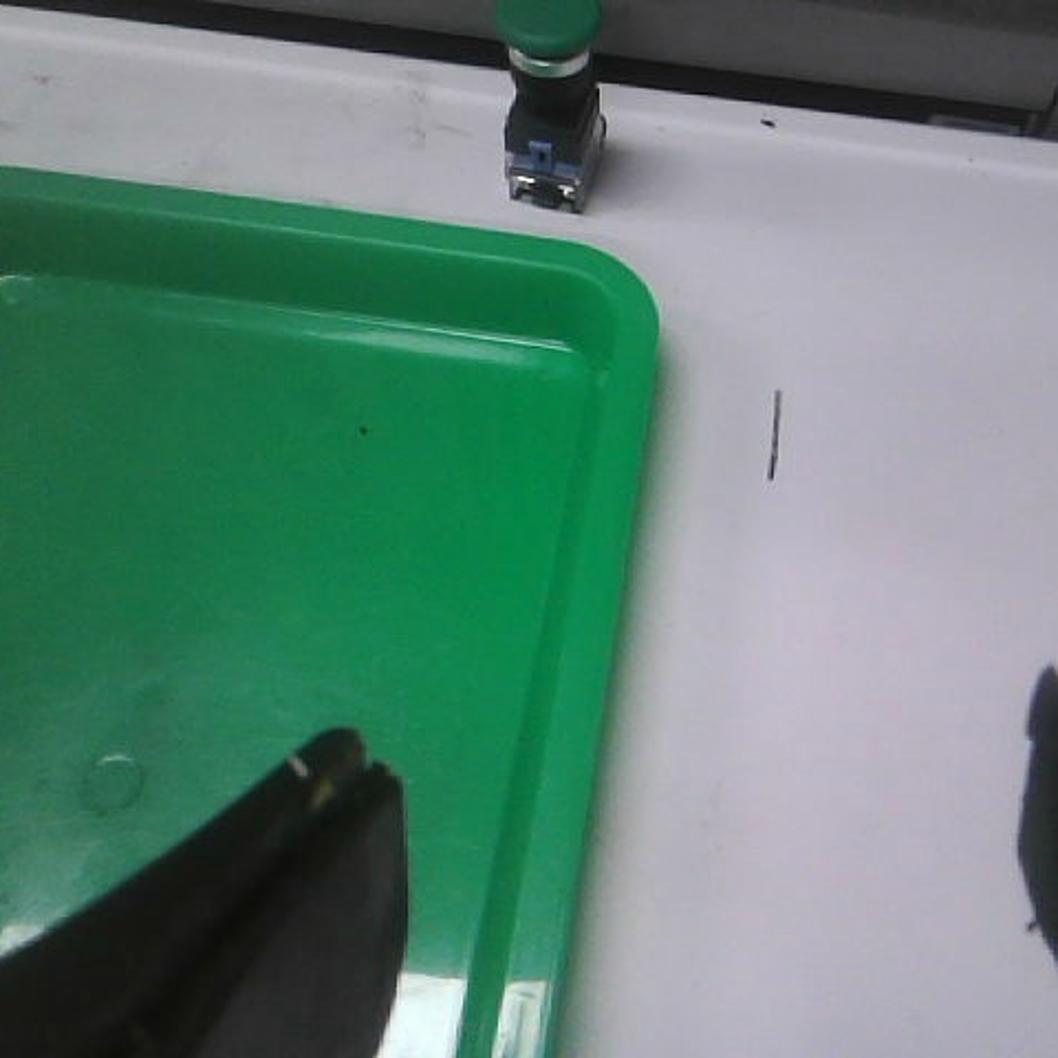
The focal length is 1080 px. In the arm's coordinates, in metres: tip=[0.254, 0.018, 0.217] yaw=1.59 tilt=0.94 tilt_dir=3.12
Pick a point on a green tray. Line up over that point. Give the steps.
Green tray: pixel (316, 452)
Spot straight below the gripper: (673, 1044)
Offset right in the image ≈ -0.117 m
Offset up in the image ≈ 0.174 m
Image right, in the arm's axes = (cos(yaw), sin(yaw)) = (cos(1.59), sin(1.59)) = (-0.019, 1.000)
Image up, in the arm's axes = (-sin(yaw), cos(yaw)) = (-1.000, -0.019)
Move = offset right × image right + offset up × image up = -0.117 × (-0.019, 1.000) + 0.174 × (-1.000, -0.019) = (-0.172, -0.120) m
Target = tip + move = (0.254, 0.018) + (-0.172, -0.120) = (0.082, -0.102) m
Length of the move = √((-0.172)² + (-0.120)²) = 0.210 m
Already lined up (within 0.02 m)? 0.210 ≥ 0.02, so no
